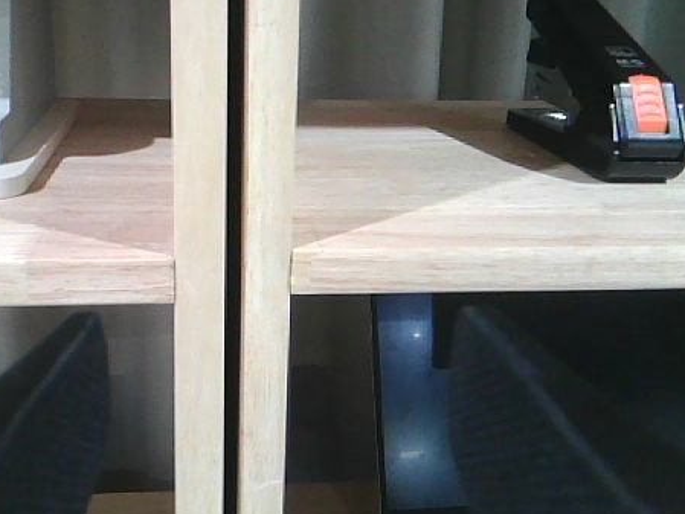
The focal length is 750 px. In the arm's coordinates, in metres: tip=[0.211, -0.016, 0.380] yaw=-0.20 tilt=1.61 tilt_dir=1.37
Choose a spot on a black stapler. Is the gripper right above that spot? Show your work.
Black stapler: pixel (620, 130)
Spot straight below the gripper: below the image
Offset right in the image ≈ 0.168 m
Offset up in the image ≈ 0.242 m
Image right, in the arm's axes = (cos(yaw), sin(yaw)) = (cos(-0.20), sin(-0.20)) = (0.980, -0.199)
Image up, in the arm's axes = (-sin(yaw), cos(yaw)) = (0.199, 0.980)
Move = offset right × image right + offset up × image up = 0.168 × (0.980, -0.199) + 0.242 × (0.199, 0.980) = (0.213, 0.204) m
Goal = tip + move = (0.211, -0.016) + (0.213, 0.204) = (0.424, 0.188) m
Length of the move = √(0.213² + 0.204²) = 0.295 m
Lined up (within 0.02 m)? 0.295 ≥ 0.02, so no
